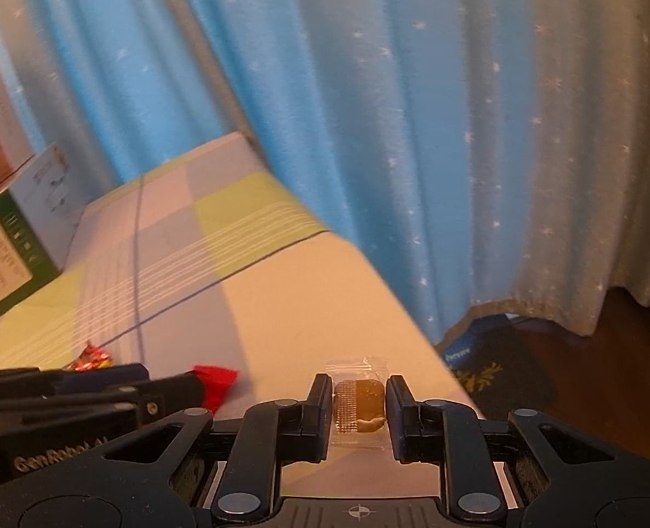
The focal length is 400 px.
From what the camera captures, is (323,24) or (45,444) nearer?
(45,444)

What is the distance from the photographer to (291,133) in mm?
718

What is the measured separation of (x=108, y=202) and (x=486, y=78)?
2.268ft

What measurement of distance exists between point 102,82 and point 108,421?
2.275 feet

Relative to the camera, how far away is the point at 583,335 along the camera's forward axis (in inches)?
38.34

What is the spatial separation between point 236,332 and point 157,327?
0.075 meters

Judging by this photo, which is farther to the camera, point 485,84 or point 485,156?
point 485,156

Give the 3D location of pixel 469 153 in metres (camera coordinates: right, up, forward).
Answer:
(0.293, 0.231, 0.786)

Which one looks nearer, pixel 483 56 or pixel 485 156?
pixel 483 56

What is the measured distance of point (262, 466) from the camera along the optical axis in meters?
0.067

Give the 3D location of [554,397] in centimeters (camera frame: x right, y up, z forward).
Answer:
(58.2, -33.9, 89.0)

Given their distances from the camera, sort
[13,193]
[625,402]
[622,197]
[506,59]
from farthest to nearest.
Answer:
[625,402] > [622,197] > [506,59] > [13,193]

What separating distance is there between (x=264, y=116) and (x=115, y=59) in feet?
1.008

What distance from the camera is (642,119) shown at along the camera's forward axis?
0.613m

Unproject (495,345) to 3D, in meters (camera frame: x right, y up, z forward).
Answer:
(0.475, -0.226, 1.065)

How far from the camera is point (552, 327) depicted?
104.7 centimetres

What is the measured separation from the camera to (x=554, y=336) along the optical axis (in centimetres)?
102.7

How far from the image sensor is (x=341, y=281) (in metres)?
0.276

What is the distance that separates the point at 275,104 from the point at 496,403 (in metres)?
0.860

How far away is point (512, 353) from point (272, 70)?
36.31 inches

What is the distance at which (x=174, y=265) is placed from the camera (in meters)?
0.354

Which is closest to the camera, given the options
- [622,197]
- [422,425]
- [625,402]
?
[422,425]

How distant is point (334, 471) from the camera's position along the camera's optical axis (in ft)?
0.566
